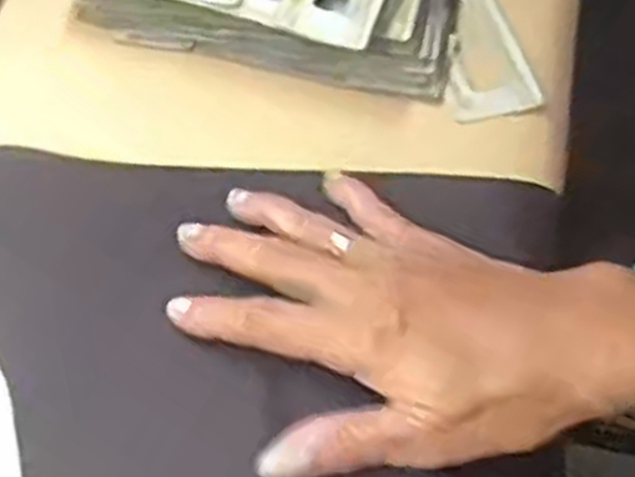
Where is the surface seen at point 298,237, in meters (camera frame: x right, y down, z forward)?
(-0.008, -0.001, 0.376)

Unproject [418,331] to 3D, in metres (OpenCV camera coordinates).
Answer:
(0.033, 0.031, 0.336)

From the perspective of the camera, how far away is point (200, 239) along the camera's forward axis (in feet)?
1.243

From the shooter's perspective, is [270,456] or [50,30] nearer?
[270,456]

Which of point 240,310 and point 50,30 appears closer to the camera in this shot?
point 240,310

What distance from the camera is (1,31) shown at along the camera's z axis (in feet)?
1.443

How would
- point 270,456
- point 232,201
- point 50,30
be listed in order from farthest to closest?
point 50,30 > point 232,201 > point 270,456

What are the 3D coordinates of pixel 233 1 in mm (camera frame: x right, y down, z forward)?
(-37, -103, 413)

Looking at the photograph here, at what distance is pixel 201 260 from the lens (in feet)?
1.251

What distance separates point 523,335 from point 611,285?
0.039 metres

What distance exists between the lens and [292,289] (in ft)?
1.195

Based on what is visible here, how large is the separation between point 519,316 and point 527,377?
2.1 cm

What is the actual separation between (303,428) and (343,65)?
17.6 cm

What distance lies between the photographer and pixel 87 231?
38.1 cm

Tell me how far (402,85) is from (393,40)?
2.2 centimetres

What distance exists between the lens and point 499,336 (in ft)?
1.084

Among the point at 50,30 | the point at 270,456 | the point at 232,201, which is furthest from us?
the point at 50,30

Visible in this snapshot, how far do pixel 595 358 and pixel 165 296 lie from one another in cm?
15.5

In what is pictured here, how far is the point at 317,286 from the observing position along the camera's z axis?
1.170ft

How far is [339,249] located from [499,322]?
68 millimetres

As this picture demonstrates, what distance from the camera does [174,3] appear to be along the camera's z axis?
41.8 centimetres

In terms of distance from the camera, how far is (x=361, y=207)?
15.57 inches
